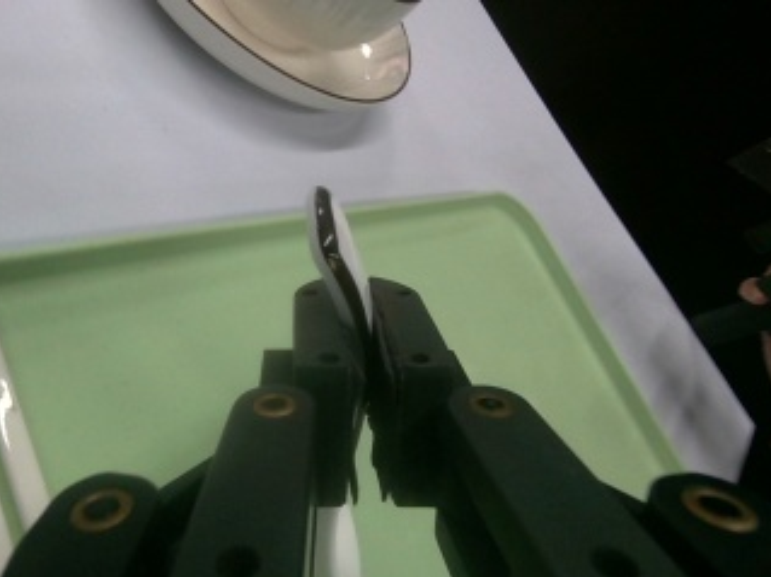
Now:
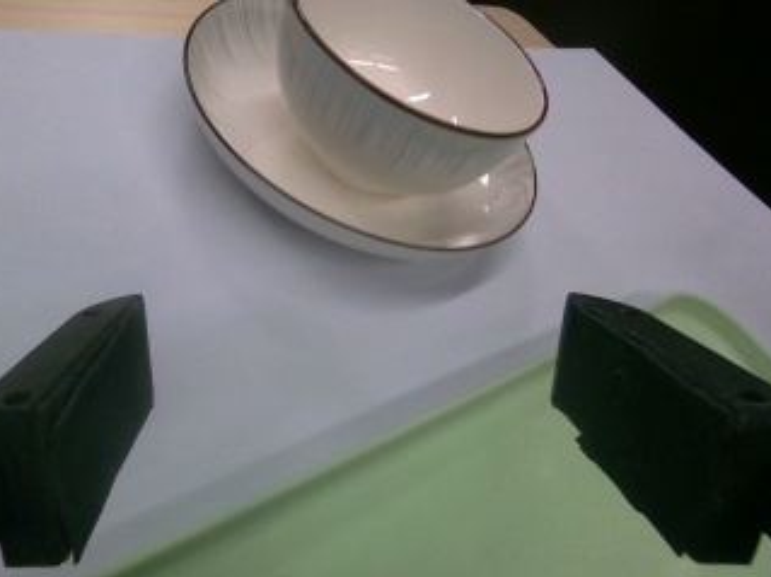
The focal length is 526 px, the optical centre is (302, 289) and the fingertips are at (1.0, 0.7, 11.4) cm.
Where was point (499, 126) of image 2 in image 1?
out of view
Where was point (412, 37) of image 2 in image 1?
out of view
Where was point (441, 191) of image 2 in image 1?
[330, 48]
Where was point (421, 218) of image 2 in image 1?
[310, 74]
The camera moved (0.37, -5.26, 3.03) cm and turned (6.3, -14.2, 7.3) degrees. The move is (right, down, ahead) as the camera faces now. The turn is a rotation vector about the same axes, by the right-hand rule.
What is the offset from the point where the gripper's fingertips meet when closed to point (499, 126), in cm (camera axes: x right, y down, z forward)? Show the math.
In image 1: out of view, so can't triangulate
Estimated depth ≈ 22.8 cm
Right of the camera = (x − centre x) × depth ÷ focal length = (499 − 302) × 22.8 ÷ 526 = 8.5 cm
Down from the camera = (y − centre y) × depth ÷ focal length = (126 − 289) × 22.8 ÷ 526 = -7.1 cm
From the fingertips = (right, down, depth) − fingertips = (8.5, -7.1, 22.8) − (1.0, 0.7, 11.4) = (7.5, -7.8, 11.4) cm
If I closed now, would that point be between the fingertips? no
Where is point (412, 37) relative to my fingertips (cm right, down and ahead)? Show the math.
In image 1: out of view, so can't triangulate
Estimated depth ≈ 25.2 cm
Right of the camera = (x − centre x) × depth ÷ focal length = (412 − 302) × 25.2 ÷ 526 = 5.3 cm
Down from the camera = (y − centre y) × depth ÷ focal length = (37 − 289) × 25.2 ÷ 526 = -12.1 cm
From the fingertips = (right, down, depth) − fingertips = (5.3, -12.1, 25.2) − (1.0, 0.7, 11.4) = (4.3, -12.8, 13.8) cm
If I closed now, would that point be between the fingertips? no
